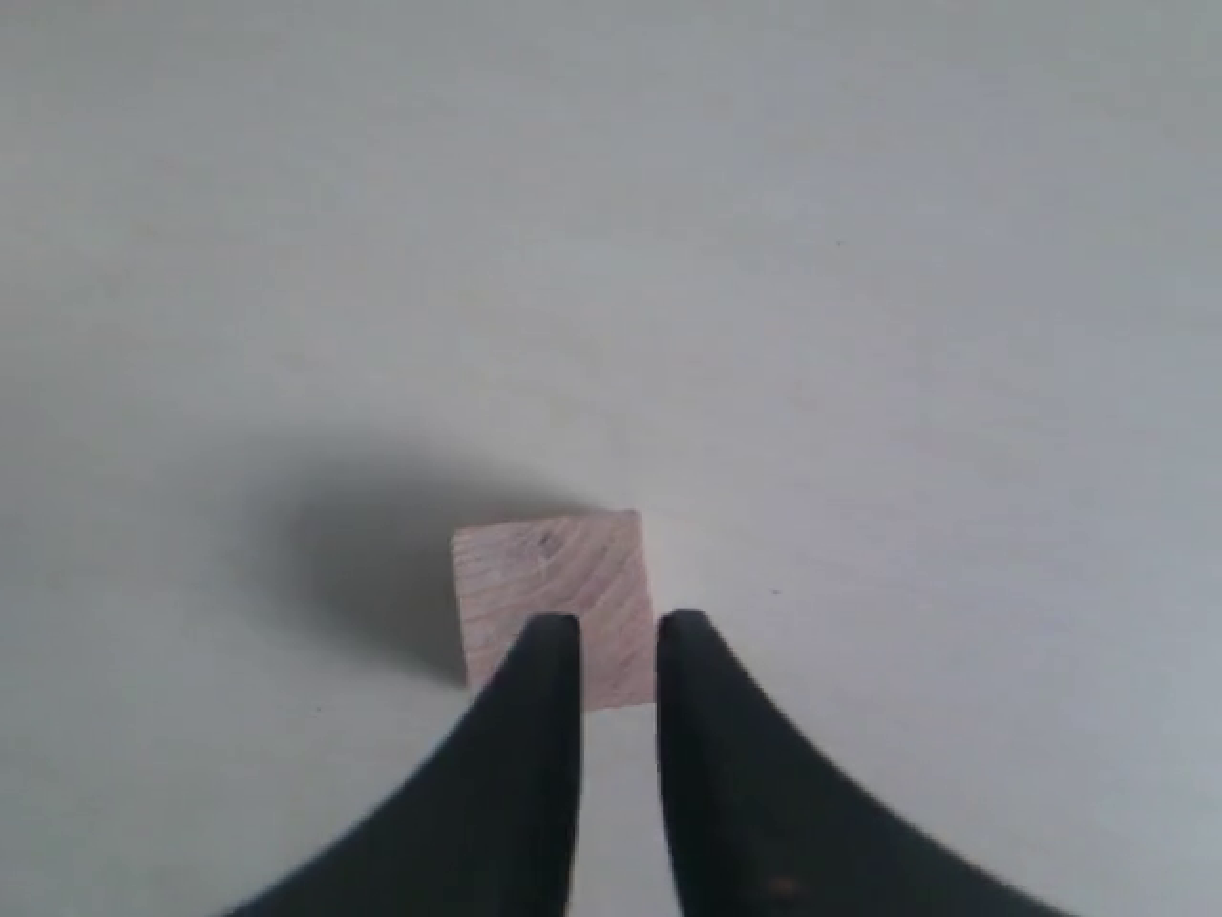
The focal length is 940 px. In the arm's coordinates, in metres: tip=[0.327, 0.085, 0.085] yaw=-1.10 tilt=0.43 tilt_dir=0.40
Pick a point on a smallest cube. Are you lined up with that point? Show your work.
Smallest cube: at (575, 564)
Where the gripper would land: (598, 617)
Gap right in the image ~ -0.004 m
Gap up in the image ~ 0.009 m
Image right, in the arm's axes = (cos(yaw), sin(yaw)) = (cos(-1.10), sin(-1.10)) = (0.454, -0.891)
Image up, in the arm's axes = (-sin(yaw), cos(yaw)) = (0.891, 0.454)
Move = gap right * image right + gap up * image up = -0.004 * (0.454, -0.891) + 0.009 * (0.891, 0.454) = (0.006, 0.008) m
Goal = tip + move = (0.327, 0.085) + (0.006, 0.008) = (0.333, 0.093) m
Distance to move = sqrt(0.006**2 + 0.008**2) = 0.010 m
Lined up (within 0.02 m)? 0.010 < 0.02, so yes
